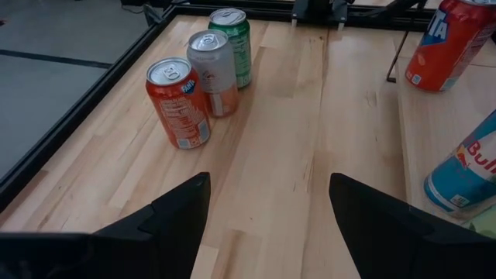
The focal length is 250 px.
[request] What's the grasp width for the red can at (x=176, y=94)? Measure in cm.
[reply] 6.3 cm
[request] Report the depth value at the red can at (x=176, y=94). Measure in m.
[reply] 0.291 m
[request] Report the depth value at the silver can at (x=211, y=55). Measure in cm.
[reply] 32.7 cm
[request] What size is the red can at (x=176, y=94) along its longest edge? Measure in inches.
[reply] 4.9 in
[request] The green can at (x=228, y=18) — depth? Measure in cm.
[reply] 36.9 cm
